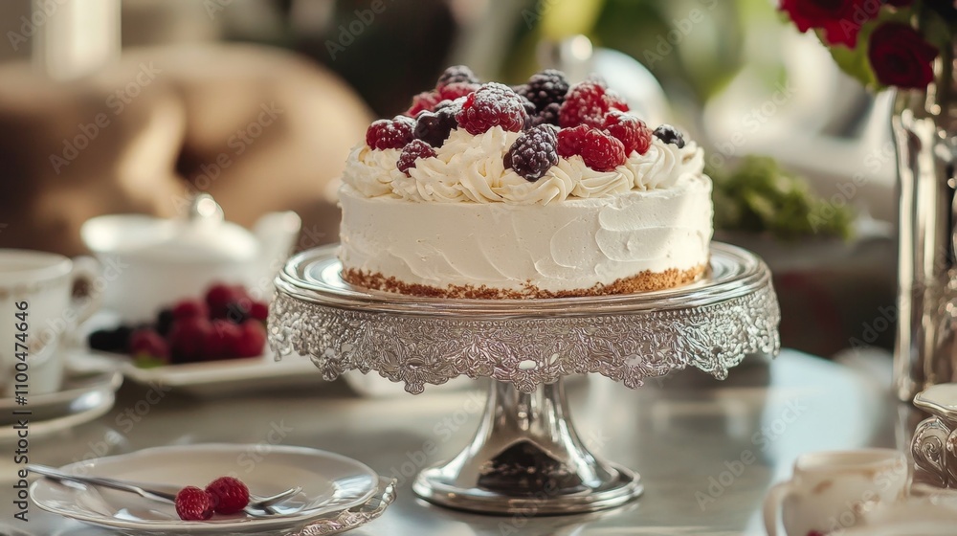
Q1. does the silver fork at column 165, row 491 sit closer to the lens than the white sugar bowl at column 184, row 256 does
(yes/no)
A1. Yes.

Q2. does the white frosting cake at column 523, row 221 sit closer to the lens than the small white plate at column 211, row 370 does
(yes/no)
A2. Yes.

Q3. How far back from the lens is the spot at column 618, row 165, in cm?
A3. 85.3

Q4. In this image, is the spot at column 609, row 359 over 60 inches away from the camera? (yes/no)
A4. No.

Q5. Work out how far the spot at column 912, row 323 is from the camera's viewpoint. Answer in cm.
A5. 103.5

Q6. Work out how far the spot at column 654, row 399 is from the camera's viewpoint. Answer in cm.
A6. 105.0

